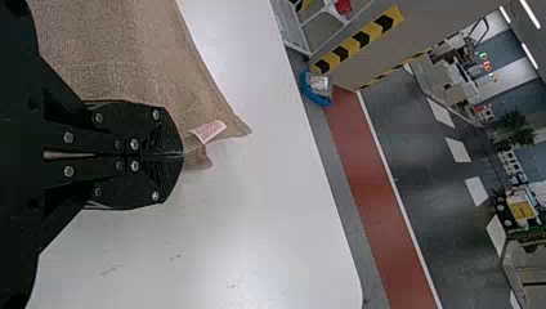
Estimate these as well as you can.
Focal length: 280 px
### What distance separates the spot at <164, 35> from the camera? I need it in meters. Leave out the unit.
0.31

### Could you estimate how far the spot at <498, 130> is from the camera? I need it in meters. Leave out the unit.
11.99

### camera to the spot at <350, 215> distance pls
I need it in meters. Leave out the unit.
2.06

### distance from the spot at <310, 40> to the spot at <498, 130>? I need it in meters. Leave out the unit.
13.35

